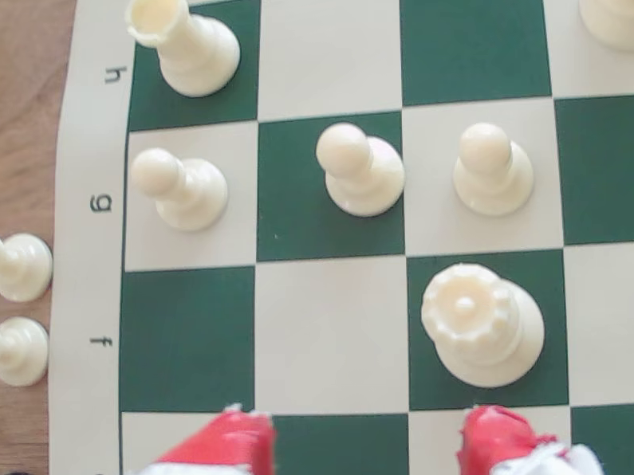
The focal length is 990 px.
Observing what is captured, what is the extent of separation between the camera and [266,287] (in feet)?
0.787

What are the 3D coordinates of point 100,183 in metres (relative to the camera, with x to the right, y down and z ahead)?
(-0.058, -0.014, 0.258)

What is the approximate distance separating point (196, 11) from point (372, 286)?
92 mm

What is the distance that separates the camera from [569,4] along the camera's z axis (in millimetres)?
235

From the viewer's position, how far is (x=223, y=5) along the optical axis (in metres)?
0.261

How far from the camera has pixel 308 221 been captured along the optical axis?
0.790ft

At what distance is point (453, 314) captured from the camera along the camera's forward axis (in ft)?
0.577

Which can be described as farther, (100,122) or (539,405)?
(100,122)

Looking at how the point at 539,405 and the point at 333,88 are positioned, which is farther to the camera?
the point at 333,88

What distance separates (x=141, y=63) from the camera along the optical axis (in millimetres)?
263

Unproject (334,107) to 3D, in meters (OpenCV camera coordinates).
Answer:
(0.004, -0.033, 0.246)

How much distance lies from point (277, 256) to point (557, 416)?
0.254 ft

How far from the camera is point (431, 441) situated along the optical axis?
0.221 metres

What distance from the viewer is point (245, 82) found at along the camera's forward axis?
0.254 m

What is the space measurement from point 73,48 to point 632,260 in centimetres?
16.4

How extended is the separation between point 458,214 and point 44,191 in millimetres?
114

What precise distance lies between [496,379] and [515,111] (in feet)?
0.217

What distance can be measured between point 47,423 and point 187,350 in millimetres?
46

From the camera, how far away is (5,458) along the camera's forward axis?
0.820ft

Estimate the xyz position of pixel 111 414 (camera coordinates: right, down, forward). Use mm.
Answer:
(-53, 45, 243)
